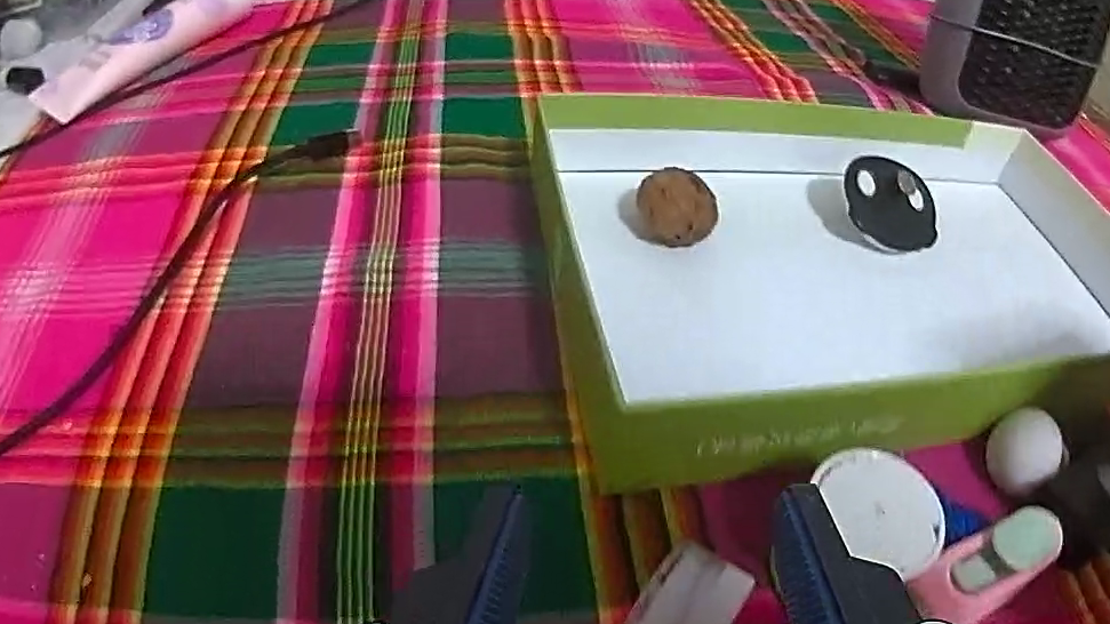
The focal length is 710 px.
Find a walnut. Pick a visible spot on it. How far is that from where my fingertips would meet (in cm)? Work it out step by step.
Where the fingertips would meet: at (648, 508), depth ≈ 13.1 cm
Walnut: at (677, 207), depth ≈ 23.3 cm
Ahead = object depth − fingertip depth = 23.3 − 13.1 = 10.2 cm
Right of the fingertips ≈ 0.9 cm
Down from the fingertips ≈ -7.4 cm
Straight-line distance = √(ahead² + right² + down²) = √(10.2² + 0.9² + (-7.4)²) = 12.6 cm
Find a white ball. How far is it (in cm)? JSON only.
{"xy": [1025, 449], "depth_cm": 18.1}
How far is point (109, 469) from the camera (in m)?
0.148
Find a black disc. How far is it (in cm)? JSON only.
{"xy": [888, 204], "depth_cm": 26.4}
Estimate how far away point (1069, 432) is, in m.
0.213
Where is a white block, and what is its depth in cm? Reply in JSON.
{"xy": [688, 609], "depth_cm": 13.0}
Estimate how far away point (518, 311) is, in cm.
21.4
